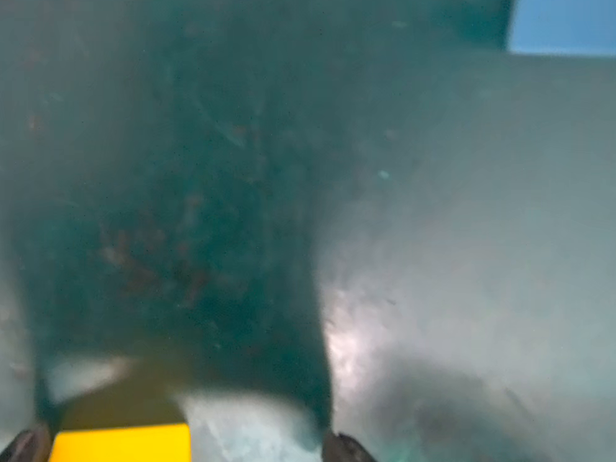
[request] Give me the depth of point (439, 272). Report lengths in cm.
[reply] Around 9.5 centimeters
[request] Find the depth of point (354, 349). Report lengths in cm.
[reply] Around 9.7 centimeters
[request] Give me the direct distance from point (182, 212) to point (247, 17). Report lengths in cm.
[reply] Around 3.4 centimeters
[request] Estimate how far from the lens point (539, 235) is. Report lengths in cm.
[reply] Around 9.7 centimeters
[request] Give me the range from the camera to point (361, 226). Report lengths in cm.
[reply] Around 8.7 centimeters
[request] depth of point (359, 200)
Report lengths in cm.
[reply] Around 8.5 centimeters
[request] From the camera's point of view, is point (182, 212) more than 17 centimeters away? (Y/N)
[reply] N
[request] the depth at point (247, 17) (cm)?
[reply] Around 6.8 centimeters
